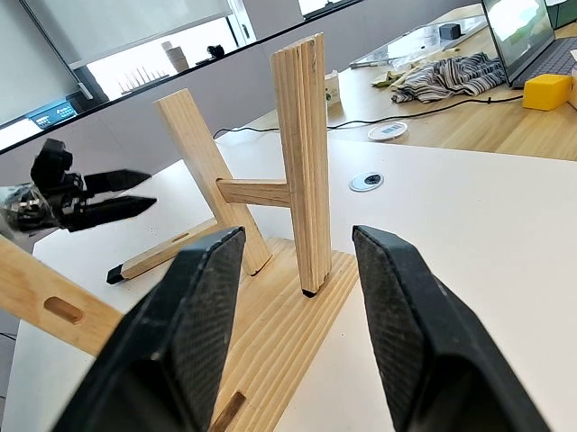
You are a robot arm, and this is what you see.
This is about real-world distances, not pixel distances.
the point at (299,109)–the point at (562,391) distance	26cm
shallower of the point at (107,209) and the point at (382,355)	the point at (382,355)
distance from camera to the point at (562,391)	18cm
the point at (404,104) / the point at (382,355) distance	80cm
the point at (299,109) range from camera	17cm
the point at (404,104) depth (from camera)	74cm
the point at (442,285) depth (from camera)	6cm
